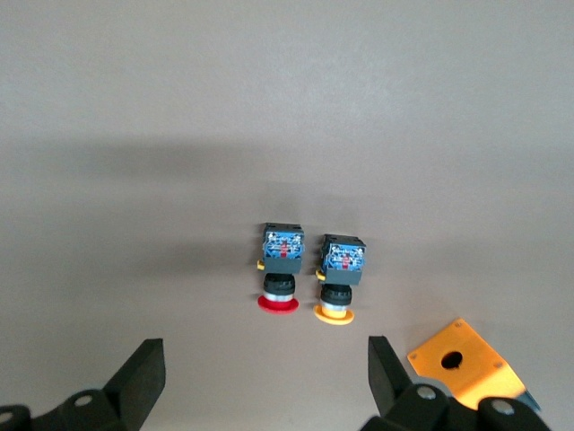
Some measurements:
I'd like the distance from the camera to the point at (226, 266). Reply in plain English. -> 32.7 cm from the camera.
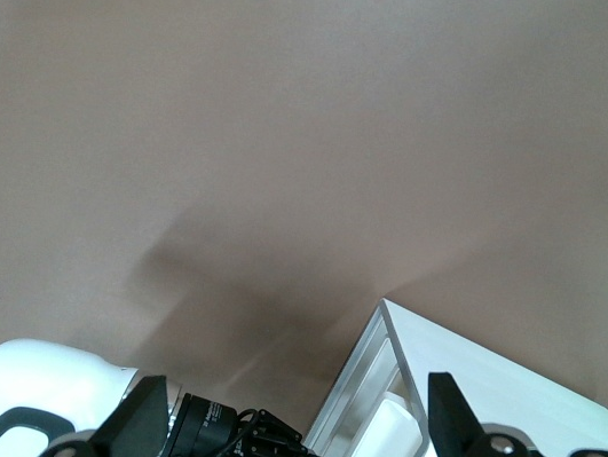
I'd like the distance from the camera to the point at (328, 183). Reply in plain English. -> 55.0 cm from the camera.
